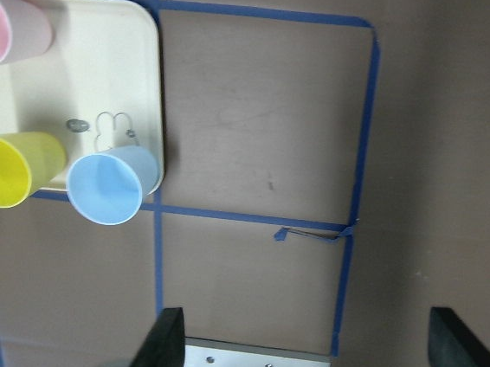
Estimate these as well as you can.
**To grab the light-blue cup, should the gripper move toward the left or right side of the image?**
left

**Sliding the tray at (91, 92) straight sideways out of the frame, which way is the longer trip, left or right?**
right

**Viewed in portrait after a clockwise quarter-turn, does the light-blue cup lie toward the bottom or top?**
top

